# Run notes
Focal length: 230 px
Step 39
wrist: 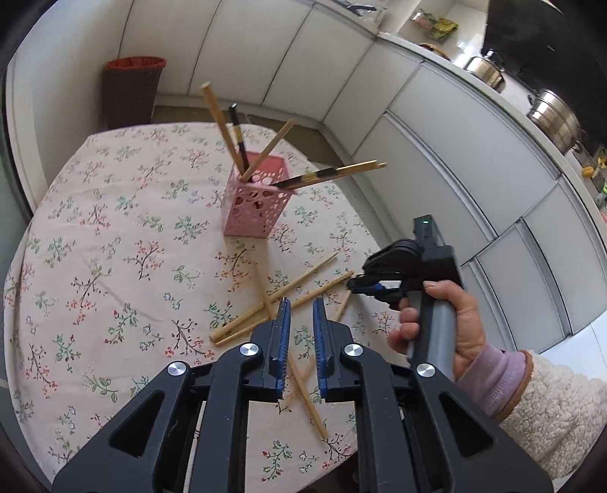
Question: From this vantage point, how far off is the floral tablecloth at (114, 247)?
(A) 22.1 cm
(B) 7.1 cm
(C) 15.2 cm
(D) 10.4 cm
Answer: (A)

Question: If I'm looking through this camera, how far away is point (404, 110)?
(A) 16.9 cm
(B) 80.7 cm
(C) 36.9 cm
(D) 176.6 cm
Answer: (B)

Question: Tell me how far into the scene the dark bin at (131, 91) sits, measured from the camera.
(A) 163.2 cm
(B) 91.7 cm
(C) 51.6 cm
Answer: (C)

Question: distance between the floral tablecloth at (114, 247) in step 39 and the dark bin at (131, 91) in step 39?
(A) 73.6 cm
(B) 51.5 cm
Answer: (A)

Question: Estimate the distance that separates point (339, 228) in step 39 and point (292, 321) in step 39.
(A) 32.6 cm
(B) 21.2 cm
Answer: (B)

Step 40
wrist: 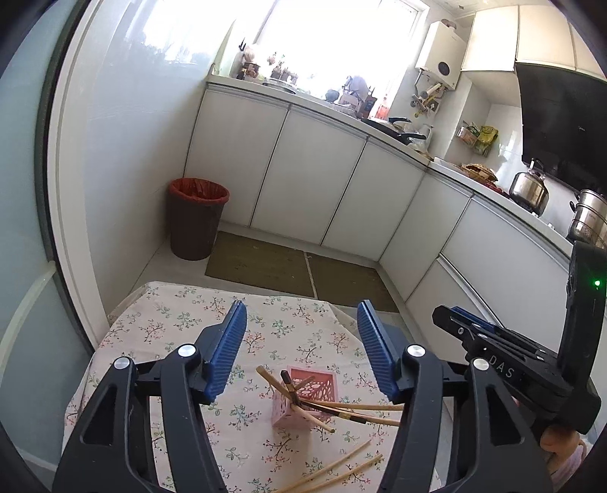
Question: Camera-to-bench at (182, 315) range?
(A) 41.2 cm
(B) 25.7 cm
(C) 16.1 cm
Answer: (A)

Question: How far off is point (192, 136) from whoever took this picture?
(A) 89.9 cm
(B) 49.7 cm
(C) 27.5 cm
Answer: (A)

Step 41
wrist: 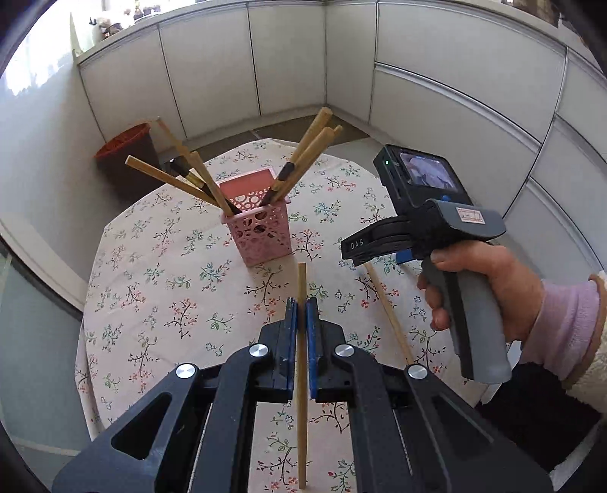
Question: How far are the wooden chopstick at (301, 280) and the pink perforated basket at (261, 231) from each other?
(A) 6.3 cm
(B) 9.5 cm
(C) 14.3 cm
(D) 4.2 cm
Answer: (C)

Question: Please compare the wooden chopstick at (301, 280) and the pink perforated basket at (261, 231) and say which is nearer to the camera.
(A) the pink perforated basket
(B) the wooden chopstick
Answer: (B)

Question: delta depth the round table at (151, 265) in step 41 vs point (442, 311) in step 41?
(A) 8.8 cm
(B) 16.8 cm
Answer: (B)

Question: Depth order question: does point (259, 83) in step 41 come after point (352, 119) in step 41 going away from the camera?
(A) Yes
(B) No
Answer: (B)

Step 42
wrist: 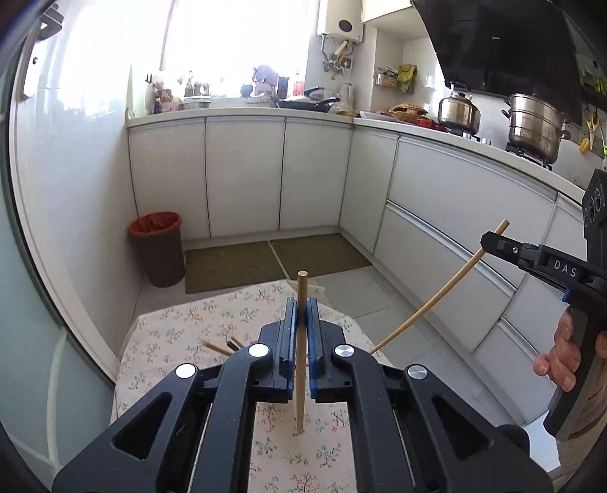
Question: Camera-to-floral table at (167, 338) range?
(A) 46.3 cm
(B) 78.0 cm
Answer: (A)

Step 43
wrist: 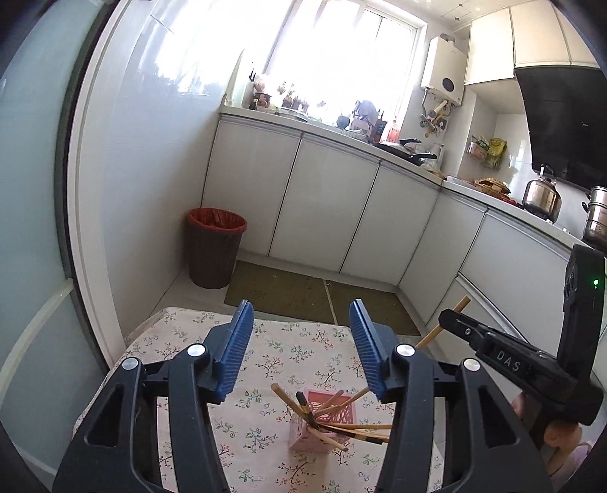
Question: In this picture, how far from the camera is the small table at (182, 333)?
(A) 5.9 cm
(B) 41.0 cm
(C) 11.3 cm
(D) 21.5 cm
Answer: (B)

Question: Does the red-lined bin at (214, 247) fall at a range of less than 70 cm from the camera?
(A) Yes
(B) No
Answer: (B)

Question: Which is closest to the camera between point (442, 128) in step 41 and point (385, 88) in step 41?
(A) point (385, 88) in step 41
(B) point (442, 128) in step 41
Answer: (B)

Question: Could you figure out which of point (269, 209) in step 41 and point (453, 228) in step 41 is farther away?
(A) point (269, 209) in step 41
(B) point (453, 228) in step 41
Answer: (A)

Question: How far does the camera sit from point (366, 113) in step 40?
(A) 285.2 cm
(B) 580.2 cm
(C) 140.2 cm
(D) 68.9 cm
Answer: (C)

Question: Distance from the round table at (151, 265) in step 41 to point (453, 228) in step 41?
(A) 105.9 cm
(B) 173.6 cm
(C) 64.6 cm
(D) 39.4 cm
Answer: (D)

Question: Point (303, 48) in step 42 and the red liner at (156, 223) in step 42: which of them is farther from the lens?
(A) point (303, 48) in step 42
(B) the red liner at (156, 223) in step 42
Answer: (A)

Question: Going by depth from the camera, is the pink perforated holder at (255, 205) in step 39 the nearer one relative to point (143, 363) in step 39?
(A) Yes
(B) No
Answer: (B)

